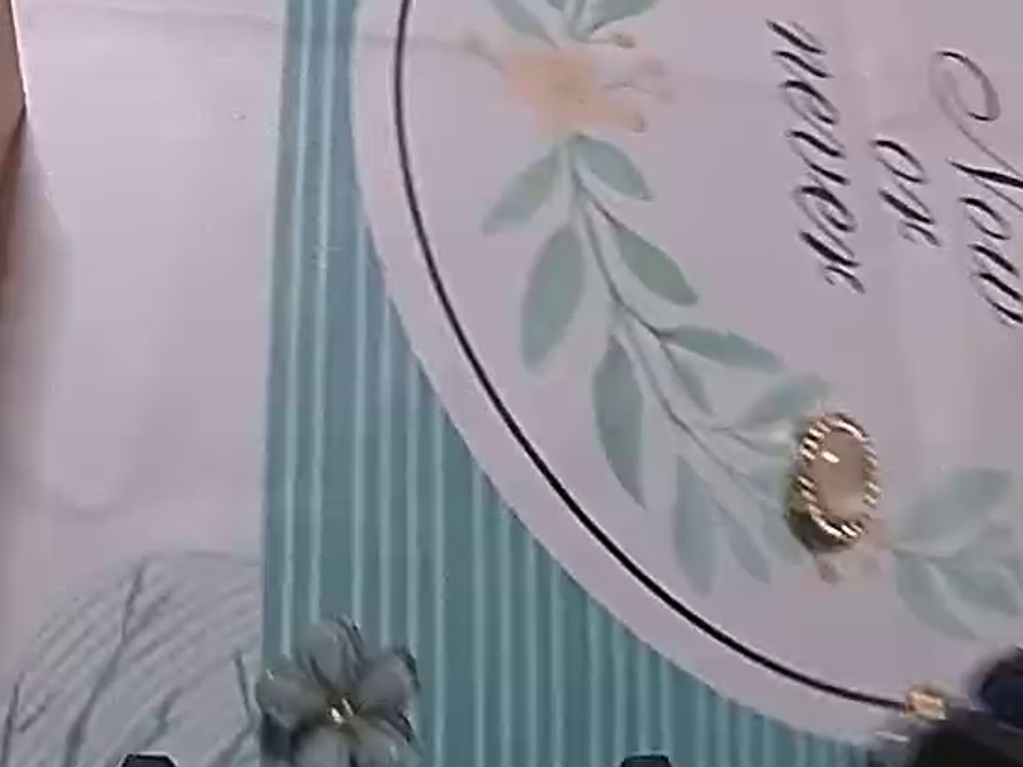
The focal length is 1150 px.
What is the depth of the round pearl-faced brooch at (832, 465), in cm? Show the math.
Actual span ~ 2.2 cm
Opposite edges: (832, 413), (832, 552)
Apparent span = 552 - 413 = 139 px
Distance = focal length * actual span / apparent span = 1150 * 2.2 / 139 = 18.2 cm
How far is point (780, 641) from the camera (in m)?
0.165
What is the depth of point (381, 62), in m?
0.171
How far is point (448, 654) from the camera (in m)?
0.154
